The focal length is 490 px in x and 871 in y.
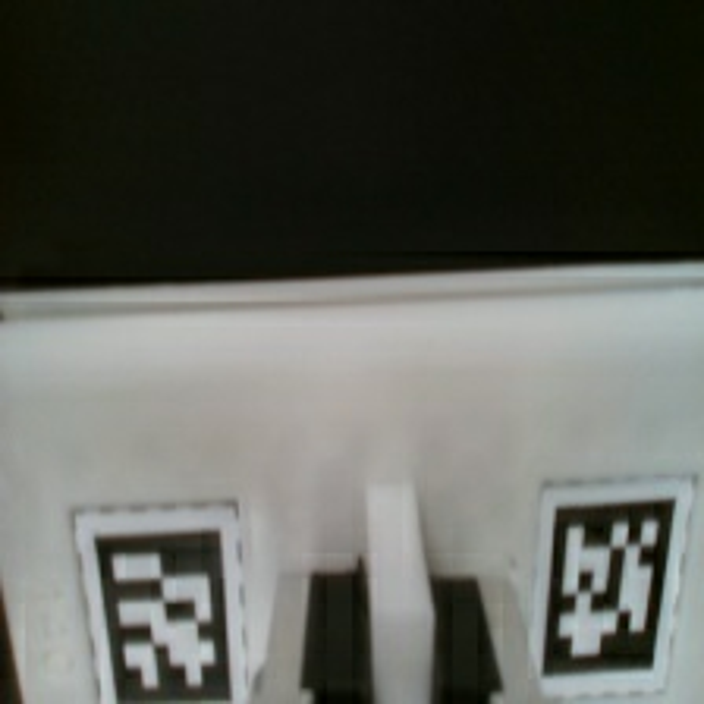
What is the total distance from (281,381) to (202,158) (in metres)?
0.029

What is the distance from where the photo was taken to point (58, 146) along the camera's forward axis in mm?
93

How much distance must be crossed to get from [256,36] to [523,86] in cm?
5.0

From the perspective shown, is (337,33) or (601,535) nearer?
(337,33)

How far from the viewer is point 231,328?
0.331 ft

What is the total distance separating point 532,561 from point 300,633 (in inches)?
2.09

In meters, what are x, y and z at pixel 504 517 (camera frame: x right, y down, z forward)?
(0.033, 0.021, 0.110)

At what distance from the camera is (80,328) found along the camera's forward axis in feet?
0.329

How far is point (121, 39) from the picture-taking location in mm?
90

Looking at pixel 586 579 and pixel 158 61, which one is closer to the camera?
pixel 158 61

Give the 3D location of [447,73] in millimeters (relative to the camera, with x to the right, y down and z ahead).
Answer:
(17, -29, 93)

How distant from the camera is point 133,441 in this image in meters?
0.105

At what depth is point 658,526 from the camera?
0.369ft

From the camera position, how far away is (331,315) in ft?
0.332

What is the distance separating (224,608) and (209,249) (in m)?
0.046

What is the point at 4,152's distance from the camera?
0.305ft

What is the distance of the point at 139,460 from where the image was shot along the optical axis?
105 mm

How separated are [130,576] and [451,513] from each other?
0.235ft

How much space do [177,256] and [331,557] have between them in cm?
4.9

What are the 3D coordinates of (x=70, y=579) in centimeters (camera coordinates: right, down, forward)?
(-6.3, 2.9, 11.0)
